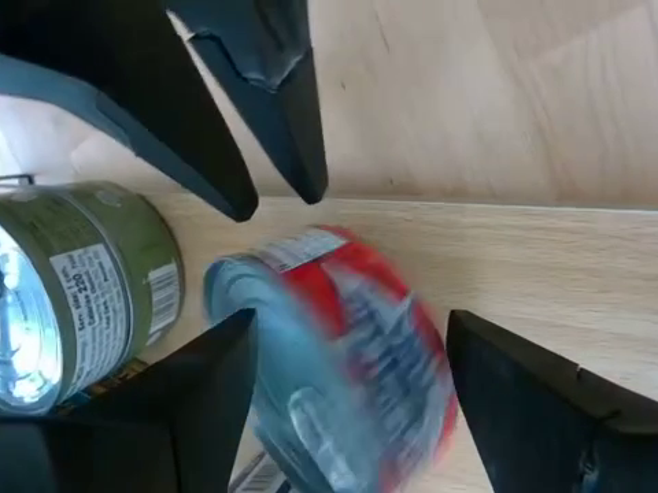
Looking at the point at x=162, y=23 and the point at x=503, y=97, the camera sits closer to the point at x=162, y=23.
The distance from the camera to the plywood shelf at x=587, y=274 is 13.4 centimetres.
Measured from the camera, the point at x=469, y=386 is 9.3 centimetres away.
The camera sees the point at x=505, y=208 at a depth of 13.9 centimetres.
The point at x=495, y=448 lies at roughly 8.4 centimetres from the camera.
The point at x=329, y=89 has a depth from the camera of 19.5 centimetres.
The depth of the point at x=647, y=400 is 6.4 centimetres.
